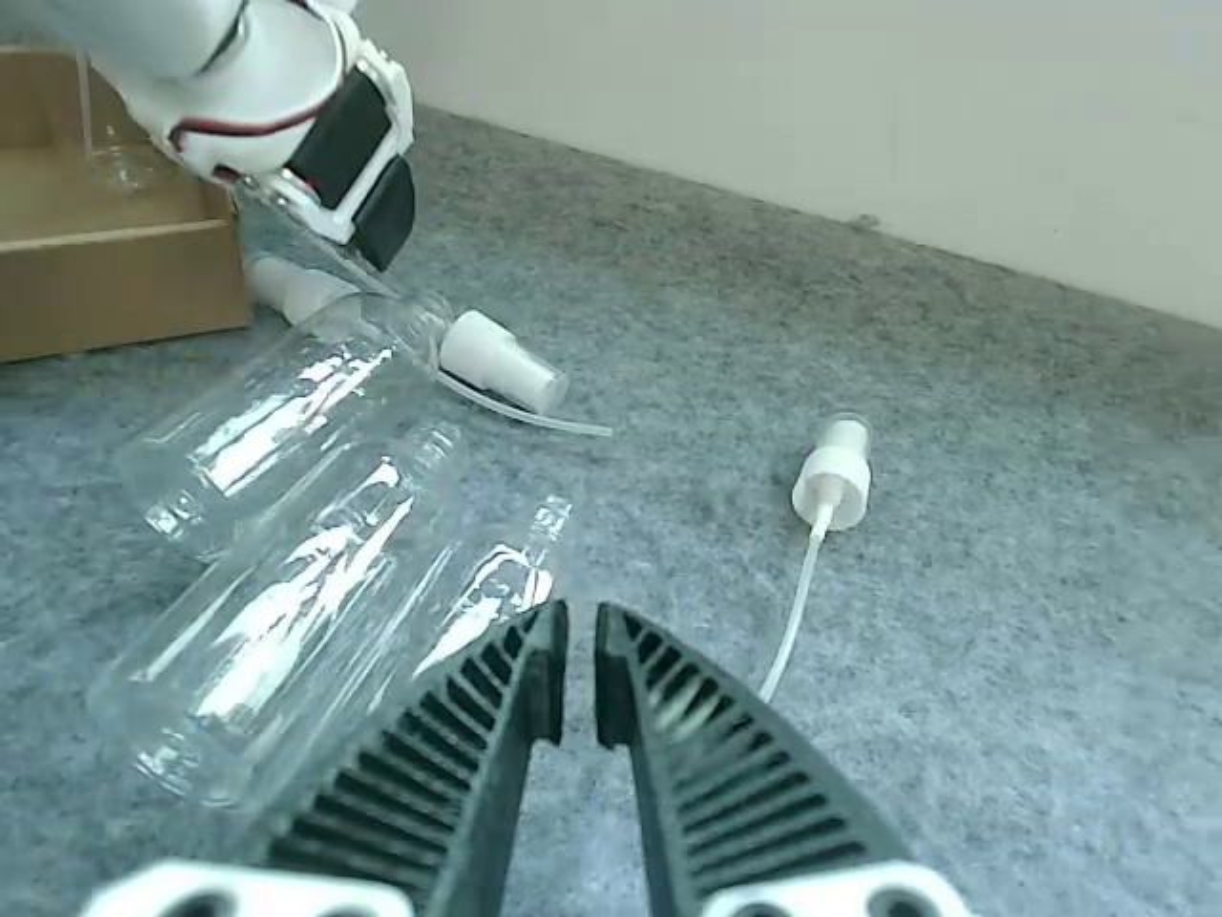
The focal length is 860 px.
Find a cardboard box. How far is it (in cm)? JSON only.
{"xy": [107, 266], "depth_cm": 25.8}
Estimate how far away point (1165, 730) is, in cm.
24.2
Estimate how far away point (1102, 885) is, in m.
0.206
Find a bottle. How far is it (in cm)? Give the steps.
Pixel: (340, 377)
Edge pixels: (145, 519), (444, 304)
Span in pixels = √((444 − 145)² + (519 − 304)²) = 368 px
Actual span ≈ 11.3 cm
Distance = focal length × actual span / span in pixels = 860 × 11.3 / 368 = 26.4 cm
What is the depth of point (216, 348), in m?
0.292
